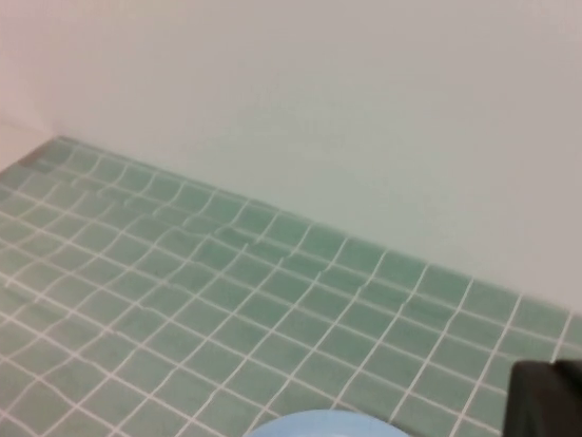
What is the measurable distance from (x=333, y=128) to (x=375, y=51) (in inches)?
3.84

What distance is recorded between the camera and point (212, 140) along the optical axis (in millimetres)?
708

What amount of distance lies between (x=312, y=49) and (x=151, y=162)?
321mm

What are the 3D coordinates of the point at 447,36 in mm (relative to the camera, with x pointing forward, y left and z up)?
(474, -116, 134)

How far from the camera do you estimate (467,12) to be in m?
0.45

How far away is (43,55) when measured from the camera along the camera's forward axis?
78.1cm

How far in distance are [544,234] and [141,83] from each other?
0.45 metres

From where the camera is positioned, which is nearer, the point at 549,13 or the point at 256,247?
the point at 549,13

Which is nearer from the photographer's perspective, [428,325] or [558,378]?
[558,378]

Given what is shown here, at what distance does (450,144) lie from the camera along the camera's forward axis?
20.93 inches

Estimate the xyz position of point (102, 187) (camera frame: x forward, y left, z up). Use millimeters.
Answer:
(804, 236, 39)

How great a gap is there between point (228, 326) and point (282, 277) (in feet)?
0.27

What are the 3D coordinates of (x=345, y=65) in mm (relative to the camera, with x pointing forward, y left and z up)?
(543, -46, 129)

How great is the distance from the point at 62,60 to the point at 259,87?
0.957 ft

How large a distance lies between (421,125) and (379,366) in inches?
8.40

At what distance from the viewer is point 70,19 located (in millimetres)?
710

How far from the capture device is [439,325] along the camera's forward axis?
0.60m

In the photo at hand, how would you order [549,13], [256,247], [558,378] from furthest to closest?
[256,247] → [549,13] → [558,378]

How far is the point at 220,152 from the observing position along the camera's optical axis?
71.2 centimetres

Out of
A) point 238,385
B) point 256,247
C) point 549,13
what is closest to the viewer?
point 549,13

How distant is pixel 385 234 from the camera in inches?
25.55

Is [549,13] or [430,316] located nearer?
[549,13]

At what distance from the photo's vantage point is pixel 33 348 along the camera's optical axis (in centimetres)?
59.3
